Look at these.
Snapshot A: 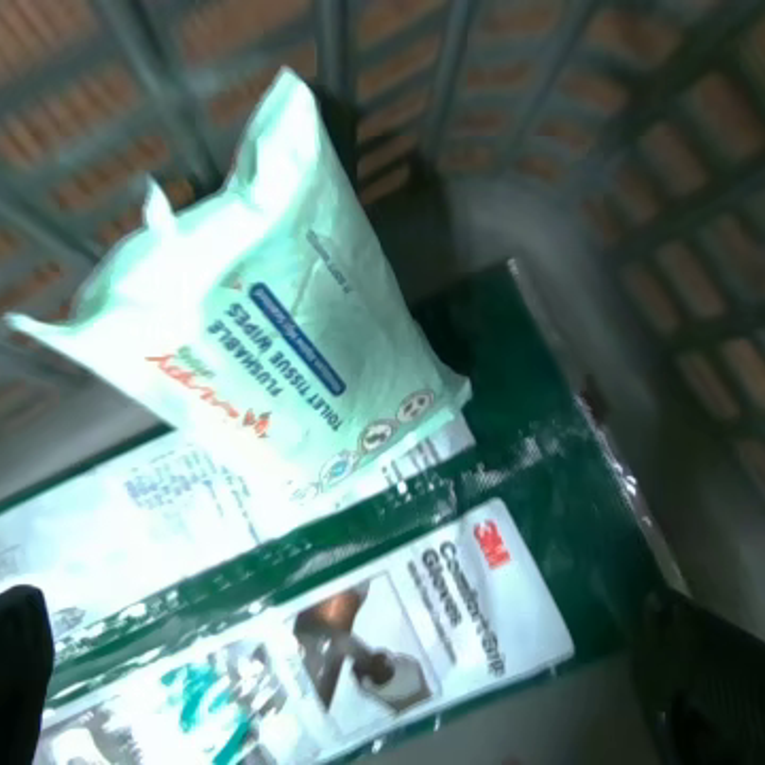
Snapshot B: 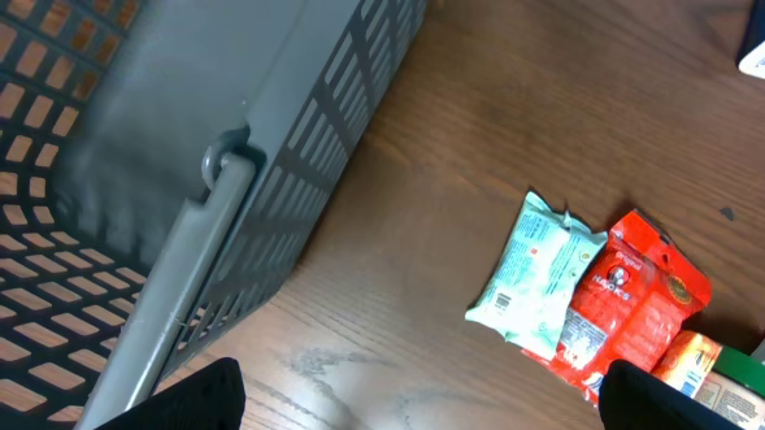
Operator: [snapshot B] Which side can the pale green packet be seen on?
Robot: Right.
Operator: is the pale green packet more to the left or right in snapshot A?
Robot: Left.
